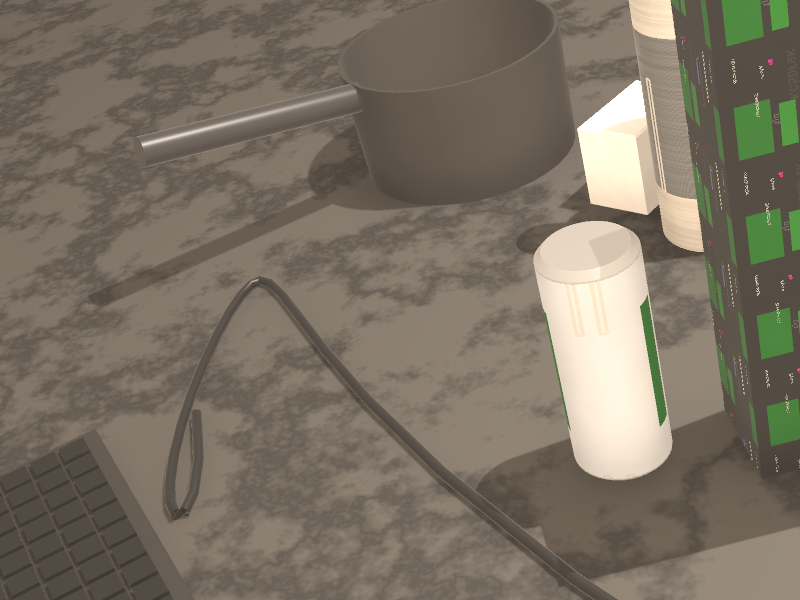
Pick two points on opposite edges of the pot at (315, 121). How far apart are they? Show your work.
Actual span ≈ 32.2 cm
Edges: (135, 149), (567, 84)
Apparent span = sqrt((567 - 135)^2 + (149 - 84)^2) = 437 px
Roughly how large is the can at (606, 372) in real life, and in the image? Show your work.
Actual span ≈ 13.9 cm
Edges: (582, 222), (624, 479)
Apparent span = sqrt((624 - 582)^2 + (479 - 222)^2) = 260 px
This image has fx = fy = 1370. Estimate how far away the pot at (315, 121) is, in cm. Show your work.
Depth = focal length * actual span / apparent span = 1370 * 32.2 / 437 = 100.9 cm
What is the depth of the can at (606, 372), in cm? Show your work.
Depth = focal length * actual span / apparent span = 1370 * 13.9 / 260 = 73.2 cm
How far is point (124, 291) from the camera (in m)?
1.02
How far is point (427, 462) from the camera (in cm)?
76.4
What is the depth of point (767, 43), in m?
0.57
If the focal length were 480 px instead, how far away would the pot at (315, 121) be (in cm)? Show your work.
Depth = focal length * actual span / apparent span = 480 * 32.2 / 437 = 35.4 cm
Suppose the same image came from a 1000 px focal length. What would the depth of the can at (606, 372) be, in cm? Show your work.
Depth = focal length * actual span / apparent span = 1000 * 13.9 / 260 = 53.5 cm
